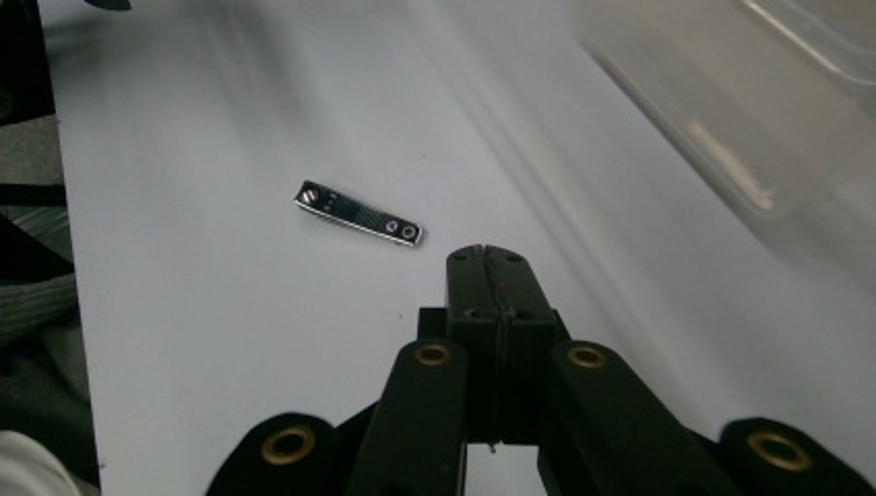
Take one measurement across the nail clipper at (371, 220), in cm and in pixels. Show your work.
Actual span ~ 5.6 cm
Edge pixels: (299, 192), (418, 239)
Apparent span = sqrt((418 - 299)**2 + (239 - 192)**2) = 128 px
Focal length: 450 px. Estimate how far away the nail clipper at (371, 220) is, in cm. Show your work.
Depth = focal length * actual span / apparent span = 450 * 5.6 / 128 = 19.7 cm
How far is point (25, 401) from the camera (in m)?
0.273
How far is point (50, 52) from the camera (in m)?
0.300
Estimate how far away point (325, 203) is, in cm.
19.2
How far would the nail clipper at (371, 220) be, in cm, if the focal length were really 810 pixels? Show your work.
Depth = focal length * actual span / apparent span = 810 * 5.6 / 128 = 35.4 cm
